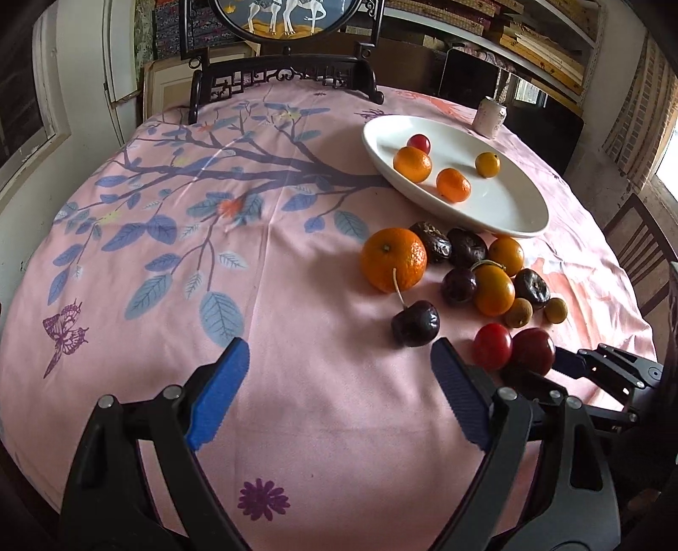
Query: Is the tangerine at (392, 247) or the dark cherry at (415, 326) the larger object in real life?
Result: the tangerine
Query: To get to the white oval plate at (507, 203), which way along the depth axis does the red tomato at (493, 345) move, closer to the camera or farther from it?
Result: farther
Query: Keeping the camera still, which direction would the red tomato at (493, 345) have to move to be centred left-to-right in the image? Answer left or right.
Result: left
Query: In terms of the image's left and right, which way does the tangerine go to reach the white oval plate at (507, 203)?
Result: right
Query: From the camera's viewpoint, does the dark cherry sit closer or farther than the white oval plate at (507, 203)?
Result: closer
Query: The tangerine is where the white oval plate at (507, 203) needs to go. Does it have to move closer to the camera or farther from the camera?
Result: closer
Query: The white oval plate at (507, 203) doesn't move. Which direction in the frame, up or down, does the red tomato at (493, 345) have to travel to reach it?
Result: up
Query: Against the white oval plate at (507, 203), is the dark cherry down or up in the picture?
Result: down
